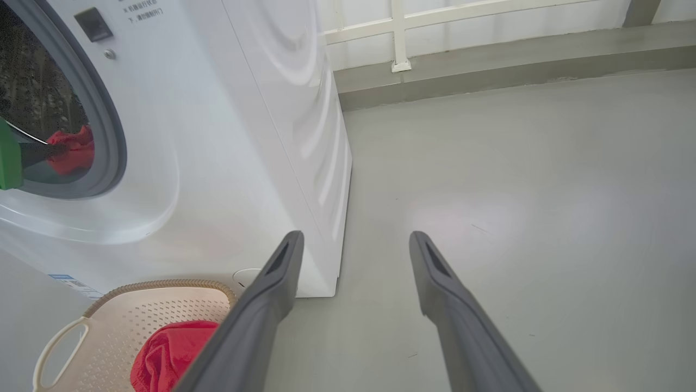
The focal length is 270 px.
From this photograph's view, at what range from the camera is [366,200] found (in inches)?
26.94

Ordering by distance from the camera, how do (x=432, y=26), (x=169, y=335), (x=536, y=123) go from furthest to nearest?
(x=432, y=26), (x=536, y=123), (x=169, y=335)

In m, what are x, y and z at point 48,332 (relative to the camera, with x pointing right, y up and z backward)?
(-0.715, -0.278, -0.603)

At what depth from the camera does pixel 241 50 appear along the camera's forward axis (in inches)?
9.55

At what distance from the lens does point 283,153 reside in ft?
1.044

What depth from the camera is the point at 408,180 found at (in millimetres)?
709

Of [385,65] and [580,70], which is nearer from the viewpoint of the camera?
[580,70]

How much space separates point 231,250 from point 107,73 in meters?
0.245

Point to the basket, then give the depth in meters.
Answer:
[109,321], 0.449 meters

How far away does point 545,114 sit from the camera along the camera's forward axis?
788 millimetres

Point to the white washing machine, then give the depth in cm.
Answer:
[229,135], 25.2 cm

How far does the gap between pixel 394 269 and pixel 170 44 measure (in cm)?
47.0

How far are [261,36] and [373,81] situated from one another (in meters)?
0.819

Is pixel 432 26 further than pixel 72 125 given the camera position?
Yes

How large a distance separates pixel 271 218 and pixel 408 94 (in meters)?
0.857

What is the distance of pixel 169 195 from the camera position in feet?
1.087

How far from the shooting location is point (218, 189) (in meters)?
0.303

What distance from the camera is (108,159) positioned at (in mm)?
307

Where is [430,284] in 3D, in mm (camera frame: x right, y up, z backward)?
(26, -21, -84)
